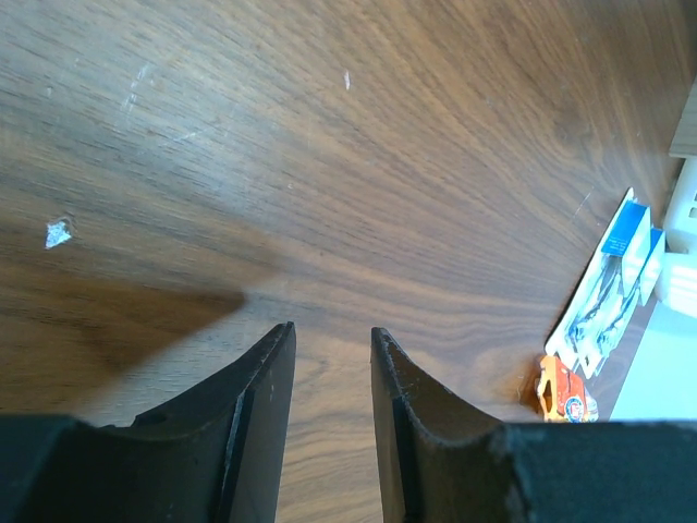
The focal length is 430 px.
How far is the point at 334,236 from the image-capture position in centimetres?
17.9

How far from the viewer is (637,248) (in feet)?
1.46

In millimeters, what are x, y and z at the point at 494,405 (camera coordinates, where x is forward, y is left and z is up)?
(358, -118, -119)

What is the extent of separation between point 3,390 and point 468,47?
22.2cm

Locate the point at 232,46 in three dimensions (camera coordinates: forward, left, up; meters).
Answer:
(0.128, 0.037, 0.067)

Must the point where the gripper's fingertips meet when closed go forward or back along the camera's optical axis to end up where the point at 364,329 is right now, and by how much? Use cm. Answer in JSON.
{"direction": "forward", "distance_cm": 6.1}

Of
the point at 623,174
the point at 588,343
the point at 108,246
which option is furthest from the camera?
the point at 588,343

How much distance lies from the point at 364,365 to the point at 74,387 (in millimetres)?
129

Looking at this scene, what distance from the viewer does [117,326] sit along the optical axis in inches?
5.06

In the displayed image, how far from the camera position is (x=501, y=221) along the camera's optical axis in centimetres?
27.3

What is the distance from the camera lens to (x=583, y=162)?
1.103 feet

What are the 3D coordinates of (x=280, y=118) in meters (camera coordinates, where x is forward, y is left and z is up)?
(0.146, 0.026, 0.051)

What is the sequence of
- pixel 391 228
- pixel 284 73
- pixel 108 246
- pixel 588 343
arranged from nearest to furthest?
pixel 108 246, pixel 284 73, pixel 391 228, pixel 588 343

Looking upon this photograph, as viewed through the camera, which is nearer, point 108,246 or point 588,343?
point 108,246

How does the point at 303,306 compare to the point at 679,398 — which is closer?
the point at 303,306

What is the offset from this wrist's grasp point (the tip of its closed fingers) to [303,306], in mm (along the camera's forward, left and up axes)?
(30, 14, 7)

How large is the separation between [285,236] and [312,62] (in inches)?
2.47

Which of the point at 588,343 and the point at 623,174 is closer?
the point at 623,174

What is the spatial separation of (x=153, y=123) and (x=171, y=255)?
0.131 feet

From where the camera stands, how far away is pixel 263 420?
0.09m

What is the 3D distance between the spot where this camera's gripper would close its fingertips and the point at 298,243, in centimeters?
4.0

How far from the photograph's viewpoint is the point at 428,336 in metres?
0.25

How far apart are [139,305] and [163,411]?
6.5 centimetres

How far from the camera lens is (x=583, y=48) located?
11.13 inches

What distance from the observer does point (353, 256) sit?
19.0 centimetres

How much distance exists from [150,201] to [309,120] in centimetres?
6.3

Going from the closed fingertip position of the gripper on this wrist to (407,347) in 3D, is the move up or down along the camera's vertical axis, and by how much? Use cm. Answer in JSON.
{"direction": "down", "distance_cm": 2.2}
